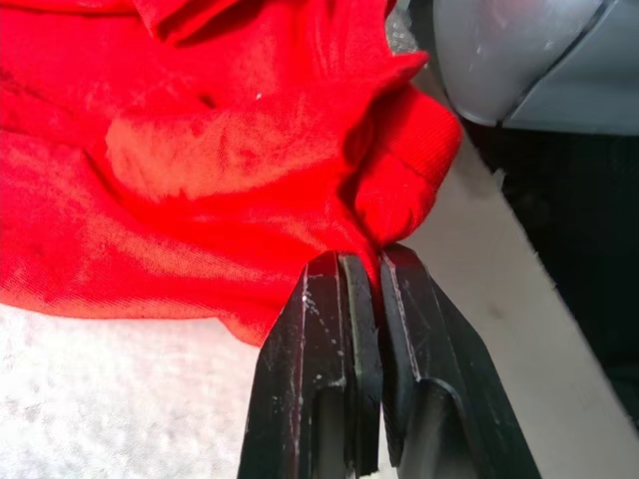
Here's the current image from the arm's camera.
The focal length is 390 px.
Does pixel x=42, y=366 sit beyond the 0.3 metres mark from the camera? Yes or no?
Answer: no
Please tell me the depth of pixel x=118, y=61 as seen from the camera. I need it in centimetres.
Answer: 17.2 centimetres
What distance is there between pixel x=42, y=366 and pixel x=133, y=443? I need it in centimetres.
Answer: 3.8 centimetres
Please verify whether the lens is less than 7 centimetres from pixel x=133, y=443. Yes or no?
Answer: no
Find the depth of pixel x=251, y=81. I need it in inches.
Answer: 5.9 inches
